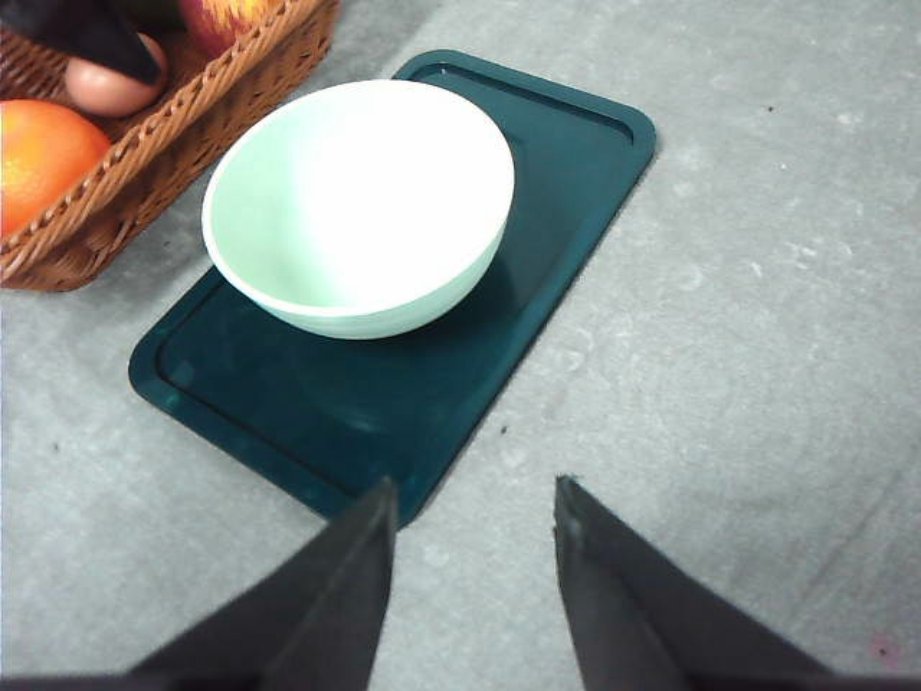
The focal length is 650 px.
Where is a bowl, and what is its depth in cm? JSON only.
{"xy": [356, 209], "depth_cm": 33.0}
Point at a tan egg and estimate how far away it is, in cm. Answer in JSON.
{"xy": [104, 92], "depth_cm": 37.0}
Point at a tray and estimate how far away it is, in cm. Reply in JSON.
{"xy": [327, 416], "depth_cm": 29.1}
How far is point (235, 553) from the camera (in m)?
0.268
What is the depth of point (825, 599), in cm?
24.0
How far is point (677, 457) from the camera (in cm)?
27.1
